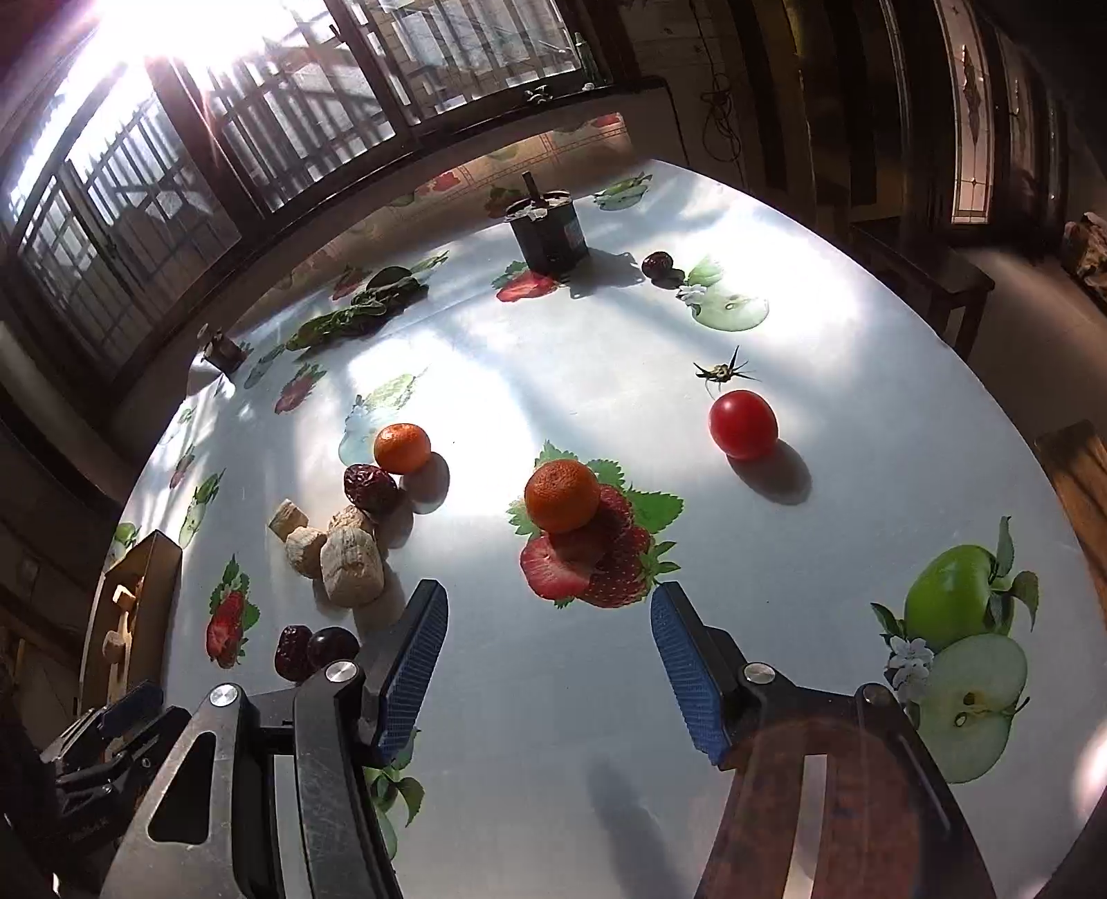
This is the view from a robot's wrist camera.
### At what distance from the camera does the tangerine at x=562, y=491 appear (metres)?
0.17

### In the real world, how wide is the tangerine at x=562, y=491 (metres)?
0.03

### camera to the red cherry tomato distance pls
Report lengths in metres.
0.16

